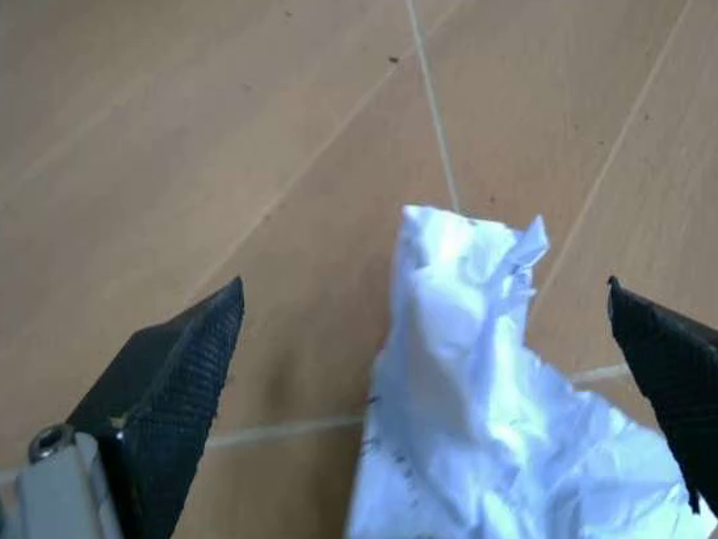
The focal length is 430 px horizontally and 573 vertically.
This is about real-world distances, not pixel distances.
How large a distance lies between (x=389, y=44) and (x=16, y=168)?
0.282 meters

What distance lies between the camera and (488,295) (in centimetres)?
17.3

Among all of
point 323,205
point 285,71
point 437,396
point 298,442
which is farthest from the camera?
point 285,71

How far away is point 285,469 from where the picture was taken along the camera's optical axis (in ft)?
0.666

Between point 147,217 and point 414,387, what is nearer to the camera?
point 414,387

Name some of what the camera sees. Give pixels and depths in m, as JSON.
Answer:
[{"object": "wad", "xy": [488, 417], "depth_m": 0.159}]

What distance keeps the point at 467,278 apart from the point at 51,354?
230mm

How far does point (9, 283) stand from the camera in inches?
10.57

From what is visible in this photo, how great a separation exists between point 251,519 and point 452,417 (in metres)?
0.101

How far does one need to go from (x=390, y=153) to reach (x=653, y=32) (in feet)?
0.752

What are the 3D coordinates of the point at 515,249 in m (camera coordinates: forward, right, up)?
(0.178, 0.067, 0.006)

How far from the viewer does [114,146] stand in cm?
31.7

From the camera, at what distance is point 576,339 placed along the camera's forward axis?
21.8 centimetres

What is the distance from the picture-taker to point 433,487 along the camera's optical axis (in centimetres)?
16.1

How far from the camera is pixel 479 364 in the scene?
16.5 cm

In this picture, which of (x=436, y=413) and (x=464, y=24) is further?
(x=464, y=24)

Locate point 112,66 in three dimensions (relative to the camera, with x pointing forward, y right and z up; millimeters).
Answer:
(361, -202, 124)

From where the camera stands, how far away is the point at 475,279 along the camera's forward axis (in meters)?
0.177
